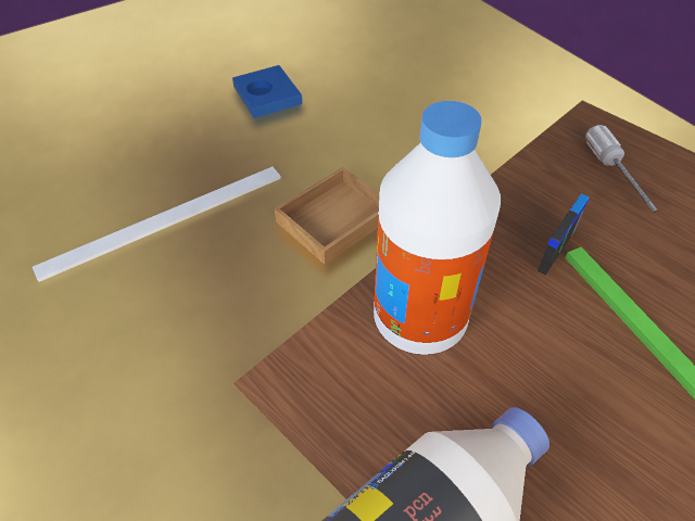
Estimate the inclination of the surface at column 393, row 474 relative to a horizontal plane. About 45°
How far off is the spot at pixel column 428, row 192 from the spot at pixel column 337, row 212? About 0.192 metres
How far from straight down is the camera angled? About 40°
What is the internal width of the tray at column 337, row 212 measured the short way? About 0.056 metres
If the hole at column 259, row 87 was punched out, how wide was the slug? About 0.026 metres
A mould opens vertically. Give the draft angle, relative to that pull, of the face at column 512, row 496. About 37°
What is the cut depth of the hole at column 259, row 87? About 0.009 metres
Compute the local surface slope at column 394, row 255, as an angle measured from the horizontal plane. About 90°
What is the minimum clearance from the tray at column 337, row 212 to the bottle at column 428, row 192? About 0.049 metres
